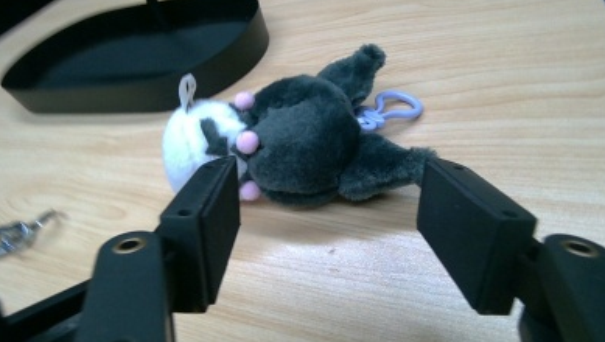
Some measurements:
1. Does the surface at (405, 184) appear deeper in the image than the surface at (72, 148)? (Y/N)
N
2. Looking at this photo, what's the depth of the surface at (185, 70) in centimeters? Roughly is fine.
25 cm
3. Can you tell how far the surface at (587, 5) is from the camera in centimeters? Roughly is fine.
23 cm
